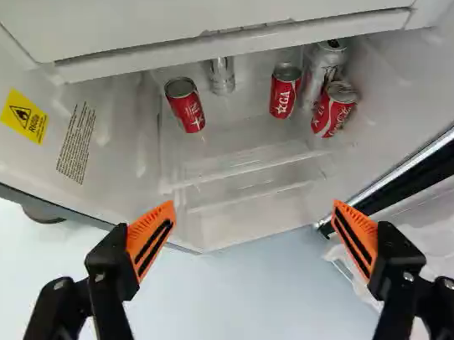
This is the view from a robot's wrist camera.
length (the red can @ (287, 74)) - 0.109 m
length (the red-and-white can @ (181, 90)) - 0.107 m
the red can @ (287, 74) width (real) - 0.049 m
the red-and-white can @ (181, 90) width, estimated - 0.053 m
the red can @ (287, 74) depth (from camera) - 0.374 m
